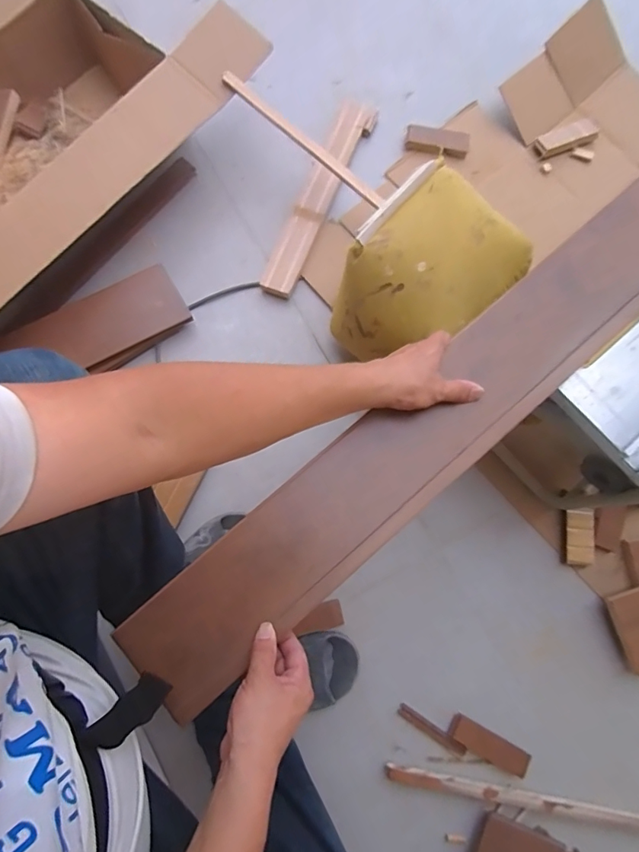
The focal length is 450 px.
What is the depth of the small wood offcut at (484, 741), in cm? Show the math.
Endpoints: (449, 723), (527, 769)
Actual span ≈ 14.8 cm
Apparent span = √((527 - 449)² + (769 - 723)²) = 91 px
Depth = focal length · actual span / apparent span = 450 · 14.8 / 91 = 73.2 cm
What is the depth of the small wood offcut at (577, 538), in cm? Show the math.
Endpoints: (579, 509), (579, 567)
Actual span ≈ 10.0 cm
Apparent span = 567 - 509 = 58 px
Depth = focal length · actual span / apparent span = 450 · 10.0 / 58 = 77.6 cm
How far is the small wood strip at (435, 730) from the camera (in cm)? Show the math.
Endpoints: (398, 706), (466, 753)
Actual span ≈ 13.6 cm
Apparent span = √((466 - 398)² + (753 - 706)²) = 83 px
Depth = focal length · actual span / apparent span = 450 · 13.6 / 83 = 73.7 cm
